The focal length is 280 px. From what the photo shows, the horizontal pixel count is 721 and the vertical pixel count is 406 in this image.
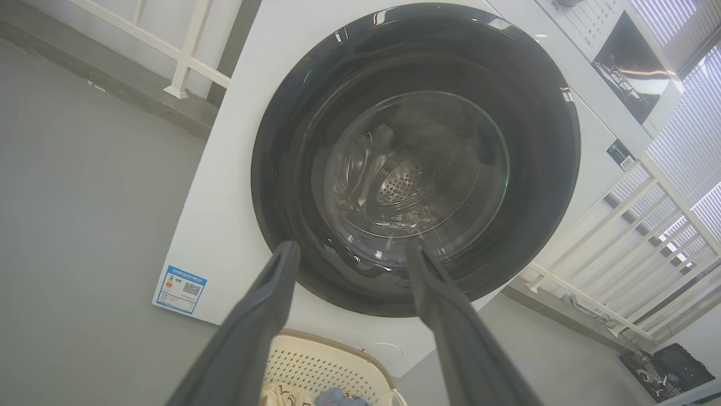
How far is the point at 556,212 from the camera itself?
0.430 m

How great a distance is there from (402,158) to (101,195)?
738 millimetres

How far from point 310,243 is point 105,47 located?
1.429 metres

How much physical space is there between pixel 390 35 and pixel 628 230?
2.107 metres

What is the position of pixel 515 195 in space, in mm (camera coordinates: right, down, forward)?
(241, -36, 435)

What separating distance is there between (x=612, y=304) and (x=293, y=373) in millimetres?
2510

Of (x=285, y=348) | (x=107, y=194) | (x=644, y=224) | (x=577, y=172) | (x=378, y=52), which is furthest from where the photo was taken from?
(x=644, y=224)

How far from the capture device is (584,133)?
1.333 feet

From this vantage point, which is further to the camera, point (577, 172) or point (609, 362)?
point (609, 362)

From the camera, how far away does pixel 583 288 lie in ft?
6.283

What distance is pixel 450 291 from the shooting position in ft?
0.253

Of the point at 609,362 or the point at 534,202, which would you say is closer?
the point at 534,202

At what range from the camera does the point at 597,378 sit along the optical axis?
1493 millimetres

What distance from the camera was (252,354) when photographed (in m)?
0.066

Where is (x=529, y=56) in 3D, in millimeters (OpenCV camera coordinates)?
(195, -190, 315)

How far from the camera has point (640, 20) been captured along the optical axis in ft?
1.155

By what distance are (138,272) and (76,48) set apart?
1.083m

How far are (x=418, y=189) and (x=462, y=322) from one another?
420 millimetres

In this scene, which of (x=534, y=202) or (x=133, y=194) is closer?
(x=534, y=202)

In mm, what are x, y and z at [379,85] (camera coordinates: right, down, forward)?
(20, -165, 342)

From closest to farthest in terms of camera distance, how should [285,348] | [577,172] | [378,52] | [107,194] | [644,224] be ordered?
[378,52] < [577,172] < [285,348] < [107,194] < [644,224]

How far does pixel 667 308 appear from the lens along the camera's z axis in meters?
2.104

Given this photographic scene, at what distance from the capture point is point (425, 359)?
2.748ft
